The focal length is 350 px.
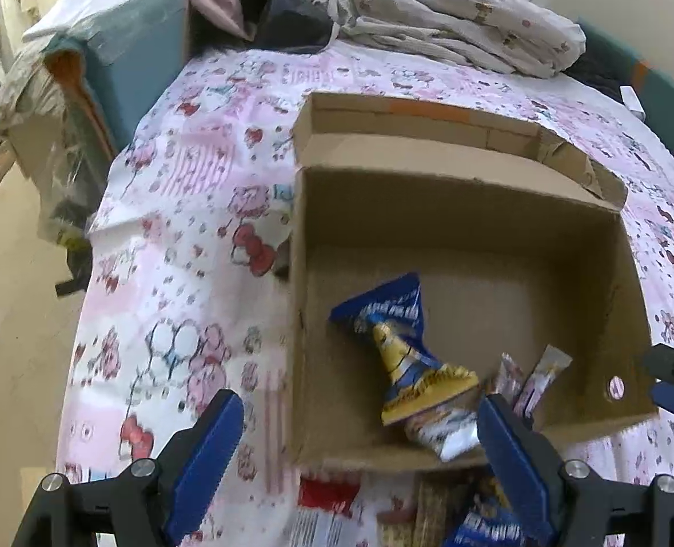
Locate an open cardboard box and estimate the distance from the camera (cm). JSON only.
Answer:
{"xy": [443, 211], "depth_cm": 26.4}

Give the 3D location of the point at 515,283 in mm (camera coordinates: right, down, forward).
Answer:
(174, 7, 314)

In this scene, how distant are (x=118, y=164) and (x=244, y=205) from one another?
0.210m

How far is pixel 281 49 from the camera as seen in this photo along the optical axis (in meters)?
0.706

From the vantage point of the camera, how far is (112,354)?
276mm

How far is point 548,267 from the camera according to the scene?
32.3cm

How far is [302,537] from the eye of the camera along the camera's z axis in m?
0.193

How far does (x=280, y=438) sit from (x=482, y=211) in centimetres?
23.7

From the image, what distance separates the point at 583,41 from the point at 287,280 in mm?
1193

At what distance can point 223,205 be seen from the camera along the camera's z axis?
370 millimetres

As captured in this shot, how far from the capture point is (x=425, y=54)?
0.756 m

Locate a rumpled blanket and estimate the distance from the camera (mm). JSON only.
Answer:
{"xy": [443, 12], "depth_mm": 731}

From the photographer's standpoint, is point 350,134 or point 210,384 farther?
point 350,134

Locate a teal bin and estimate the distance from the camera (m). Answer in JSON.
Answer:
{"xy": [139, 63], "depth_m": 0.406}

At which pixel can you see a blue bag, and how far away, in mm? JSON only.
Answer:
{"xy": [482, 531], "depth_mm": 171}

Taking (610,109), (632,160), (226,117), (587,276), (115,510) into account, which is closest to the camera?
(115,510)

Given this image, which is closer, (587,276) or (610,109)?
(587,276)

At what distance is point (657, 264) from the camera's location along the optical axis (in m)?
0.376

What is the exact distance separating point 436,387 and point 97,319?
332 mm

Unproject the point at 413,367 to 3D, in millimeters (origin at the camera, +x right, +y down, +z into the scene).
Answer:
(53, 65, 236)

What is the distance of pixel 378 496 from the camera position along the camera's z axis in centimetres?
22.3

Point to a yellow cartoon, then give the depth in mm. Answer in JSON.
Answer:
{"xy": [393, 340], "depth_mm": 239}
